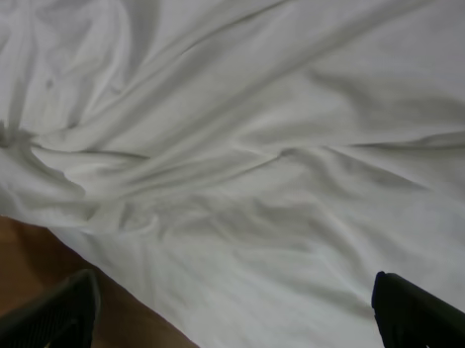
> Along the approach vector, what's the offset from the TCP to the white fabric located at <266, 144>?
5.3 inches
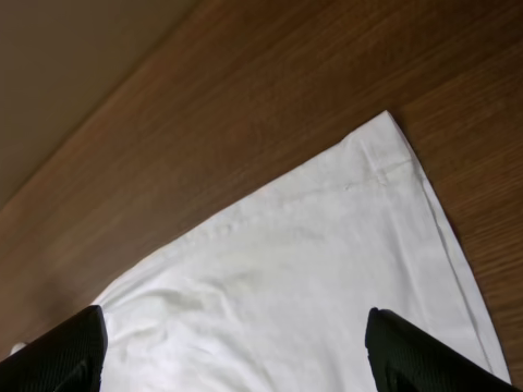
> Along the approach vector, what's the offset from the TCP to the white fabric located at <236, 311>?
6.3 inches
